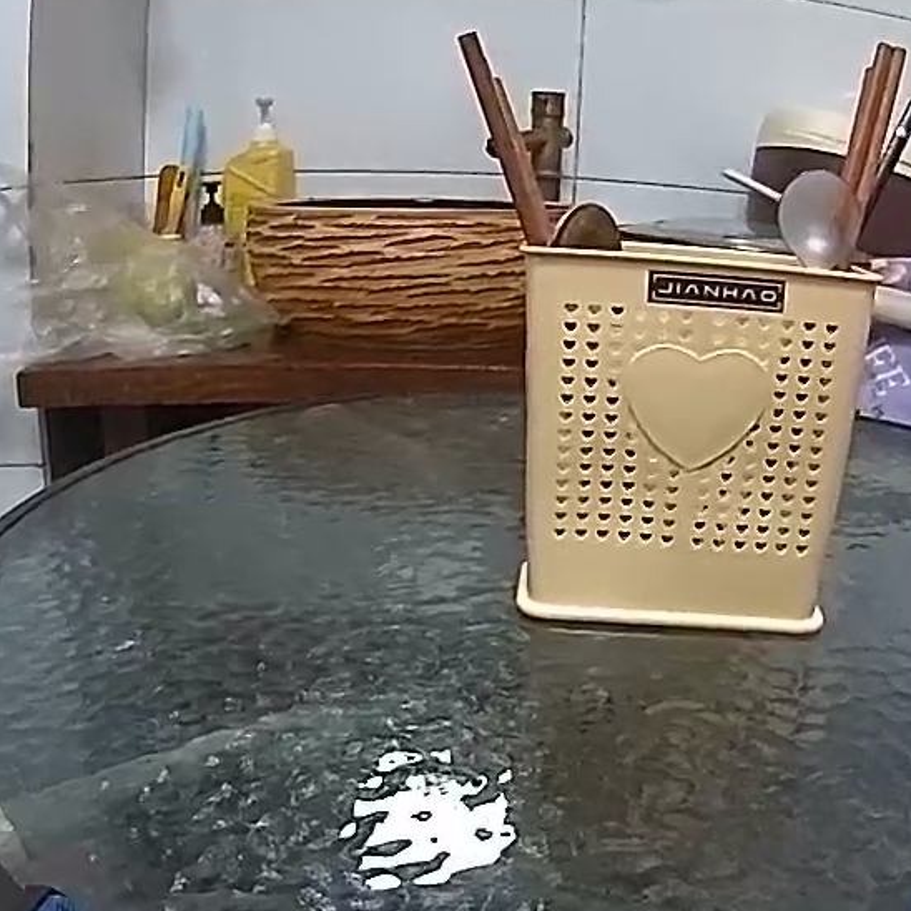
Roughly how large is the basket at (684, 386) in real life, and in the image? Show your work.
Physical size: about 13.2 cm
Opposite edges: (527, 430), (847, 446)
Size in pixels = sqrt((847 - 527)^2 + (446 - 430)^2) = 320 px
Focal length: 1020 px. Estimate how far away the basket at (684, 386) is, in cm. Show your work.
Depth = focal length * physical size / size in pixels = 1020 * 13.2 / 320 = 42.1 cm
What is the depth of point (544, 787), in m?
0.33
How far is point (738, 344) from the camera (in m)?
0.38
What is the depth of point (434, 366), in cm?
94.2
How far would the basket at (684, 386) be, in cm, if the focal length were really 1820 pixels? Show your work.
Depth = focal length * physical size / size in pixels = 1820 * 13.2 / 320 = 75.1 cm
